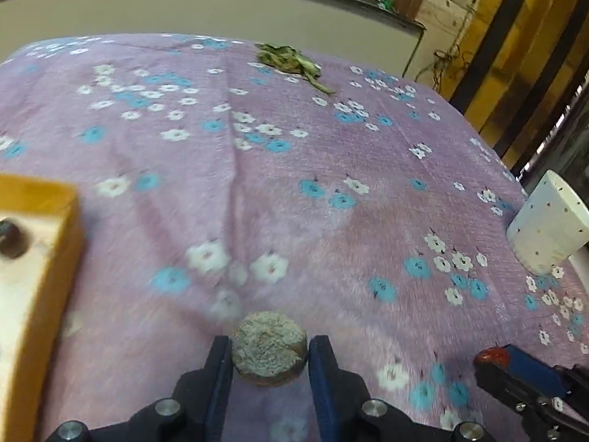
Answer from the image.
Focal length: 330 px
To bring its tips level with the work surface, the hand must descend 5.5 cm.
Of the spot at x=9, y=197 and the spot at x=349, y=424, the spot at x=9, y=197 is lower.
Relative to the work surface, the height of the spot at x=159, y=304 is 0.0 cm.
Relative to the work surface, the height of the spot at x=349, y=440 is 10.2 cm.
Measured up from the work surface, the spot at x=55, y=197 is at 2.9 cm.
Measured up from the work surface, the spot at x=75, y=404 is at 0.0 cm.
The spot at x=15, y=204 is 1.9 cm above the work surface.
